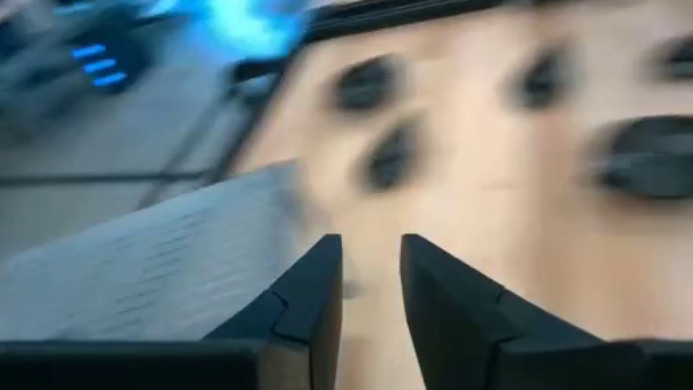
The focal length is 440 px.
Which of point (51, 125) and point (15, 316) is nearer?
point (15, 316)

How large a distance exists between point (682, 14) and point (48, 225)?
264.2 cm

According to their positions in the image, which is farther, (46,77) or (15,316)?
(46,77)

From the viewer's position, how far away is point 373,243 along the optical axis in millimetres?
376

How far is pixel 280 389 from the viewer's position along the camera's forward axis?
0.135ft

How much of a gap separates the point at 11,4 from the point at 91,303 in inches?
145.40

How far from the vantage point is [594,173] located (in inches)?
12.68

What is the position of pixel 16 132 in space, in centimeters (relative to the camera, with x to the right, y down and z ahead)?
(-263.9, -50.3, 334.7)

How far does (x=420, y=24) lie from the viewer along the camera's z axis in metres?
0.617

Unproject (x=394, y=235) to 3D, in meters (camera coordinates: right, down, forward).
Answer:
(0.041, 0.034, 0.374)

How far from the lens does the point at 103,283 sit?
24.0 cm

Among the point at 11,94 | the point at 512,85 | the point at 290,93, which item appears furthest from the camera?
the point at 11,94

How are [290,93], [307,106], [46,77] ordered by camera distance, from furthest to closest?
[46,77], [290,93], [307,106]

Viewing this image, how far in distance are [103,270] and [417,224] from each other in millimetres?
238

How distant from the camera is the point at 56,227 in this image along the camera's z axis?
2.196 metres

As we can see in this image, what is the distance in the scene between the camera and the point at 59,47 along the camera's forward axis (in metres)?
3.080

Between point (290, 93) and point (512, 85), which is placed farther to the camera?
point (290, 93)

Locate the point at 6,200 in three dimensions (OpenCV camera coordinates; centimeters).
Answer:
(-210.2, 3.4, 259.3)

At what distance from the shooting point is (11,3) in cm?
285.8

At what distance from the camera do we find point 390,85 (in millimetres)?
532

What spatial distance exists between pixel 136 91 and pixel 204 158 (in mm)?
1420

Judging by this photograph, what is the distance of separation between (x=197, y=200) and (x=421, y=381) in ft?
0.601

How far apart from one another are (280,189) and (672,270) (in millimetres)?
252
